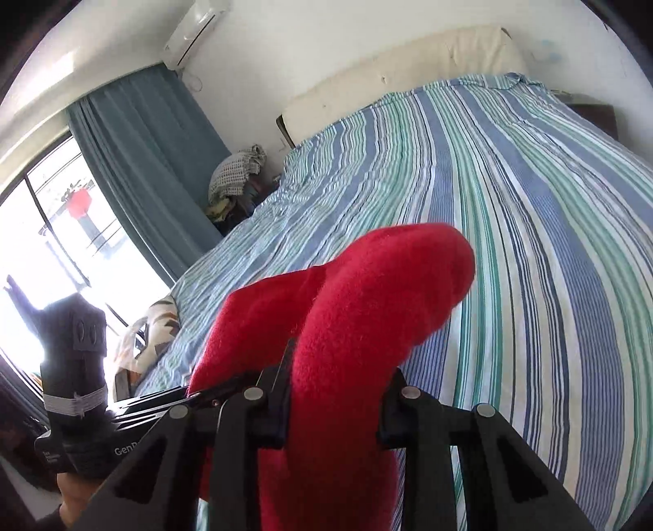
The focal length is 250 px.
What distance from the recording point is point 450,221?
38.2cm

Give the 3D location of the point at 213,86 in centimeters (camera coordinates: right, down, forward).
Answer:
(-104.1, -174.6, 157.3)

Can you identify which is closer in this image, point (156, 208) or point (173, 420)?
point (173, 420)

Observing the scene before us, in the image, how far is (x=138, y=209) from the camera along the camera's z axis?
1.41 meters

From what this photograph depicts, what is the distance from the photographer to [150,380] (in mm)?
537

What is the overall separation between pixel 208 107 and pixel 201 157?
0.53 meters

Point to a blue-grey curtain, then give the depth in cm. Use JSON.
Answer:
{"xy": [150, 163], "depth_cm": 143.0}

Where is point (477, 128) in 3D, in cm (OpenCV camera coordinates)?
(53.5, -55.0, 66.8)

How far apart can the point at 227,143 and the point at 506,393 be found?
2607mm

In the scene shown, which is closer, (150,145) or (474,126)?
(474,126)

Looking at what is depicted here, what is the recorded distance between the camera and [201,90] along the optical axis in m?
1.64

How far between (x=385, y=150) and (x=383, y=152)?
0.01m

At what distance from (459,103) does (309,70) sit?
1.05m

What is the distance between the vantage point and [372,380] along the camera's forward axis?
0.09m

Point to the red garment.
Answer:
(367,310)

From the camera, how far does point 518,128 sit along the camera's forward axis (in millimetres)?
527

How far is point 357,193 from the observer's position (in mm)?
753

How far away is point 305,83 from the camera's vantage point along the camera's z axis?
133.8cm

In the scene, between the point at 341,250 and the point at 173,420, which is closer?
the point at 173,420
